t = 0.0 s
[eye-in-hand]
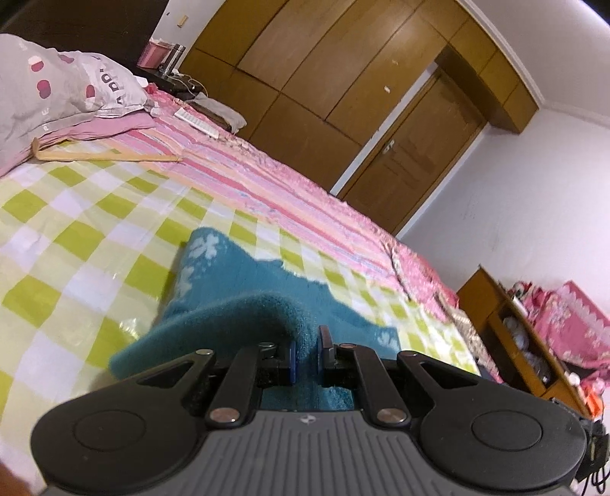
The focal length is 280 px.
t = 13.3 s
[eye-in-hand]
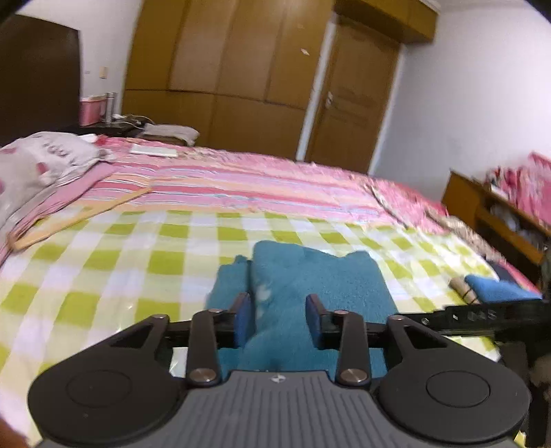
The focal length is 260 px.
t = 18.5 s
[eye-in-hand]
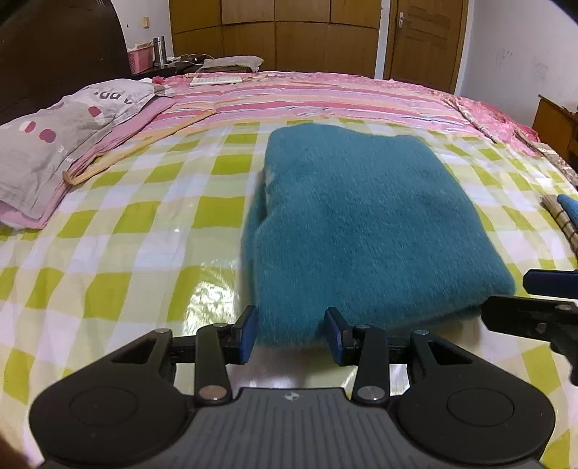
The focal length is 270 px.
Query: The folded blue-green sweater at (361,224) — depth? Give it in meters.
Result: Around 0.20 m.
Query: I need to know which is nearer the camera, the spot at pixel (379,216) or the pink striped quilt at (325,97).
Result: Looks like the spot at pixel (379,216).
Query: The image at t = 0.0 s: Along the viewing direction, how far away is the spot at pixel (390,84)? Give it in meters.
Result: It's 1.93 m away.
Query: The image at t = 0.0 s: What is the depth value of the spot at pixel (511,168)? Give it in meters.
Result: 2.19 m, roughly.
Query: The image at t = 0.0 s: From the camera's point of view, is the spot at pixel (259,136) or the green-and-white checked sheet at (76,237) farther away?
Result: the spot at pixel (259,136)
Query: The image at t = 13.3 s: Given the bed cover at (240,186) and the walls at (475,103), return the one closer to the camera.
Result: The nearer one is the bed cover.
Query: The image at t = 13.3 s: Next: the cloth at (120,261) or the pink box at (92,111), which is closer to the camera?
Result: The cloth is in front.
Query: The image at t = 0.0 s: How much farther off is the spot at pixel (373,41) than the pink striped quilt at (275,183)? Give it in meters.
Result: About 0.77 m.
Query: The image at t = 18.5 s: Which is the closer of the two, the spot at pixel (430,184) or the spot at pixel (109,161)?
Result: Pretty sure it's the spot at pixel (430,184).
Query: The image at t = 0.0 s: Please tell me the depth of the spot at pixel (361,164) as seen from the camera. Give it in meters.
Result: Somewhere near 2.83 m.
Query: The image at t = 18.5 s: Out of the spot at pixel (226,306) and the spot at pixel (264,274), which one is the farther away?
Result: It would be the spot at pixel (226,306).
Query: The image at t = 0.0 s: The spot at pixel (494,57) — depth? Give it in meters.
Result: The spot at pixel (494,57) sits about 1.71 m away.
